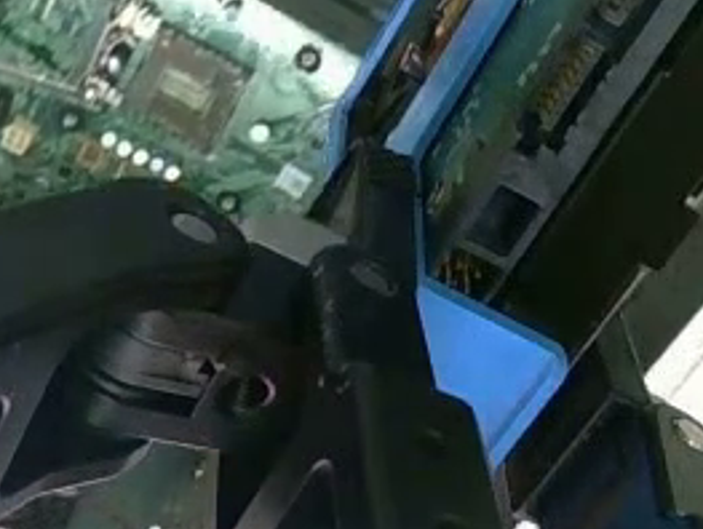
Can you tell how far point [653, 519] is from the camera (inches)? Number only.

4.2

How far into the scene is point [191, 348], counting from the camera (inches)? Number only.

4.3

Determine whether point [92, 452] or point [597, 148] is closer to the camera.

point [92, 452]

Distance of point [167, 231] from the lens (inches)? Number only.

4.2

Compute the depth of point [137, 188] in camera coordinates. Report lengths in inches. Number only.

4.4

Compute the norm of the vector from point [220, 458] to point [92, 452]. Report lengths in inches. Number only.

0.5

